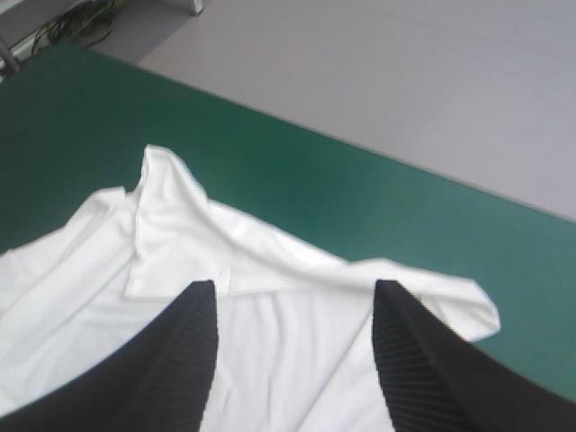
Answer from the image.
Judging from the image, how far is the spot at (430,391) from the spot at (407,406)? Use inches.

0.7

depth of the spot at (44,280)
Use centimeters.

55.6

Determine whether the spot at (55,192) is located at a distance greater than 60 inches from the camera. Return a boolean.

false

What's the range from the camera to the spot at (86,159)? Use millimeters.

704

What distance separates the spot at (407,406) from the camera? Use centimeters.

9.4

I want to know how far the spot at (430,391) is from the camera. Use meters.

0.078

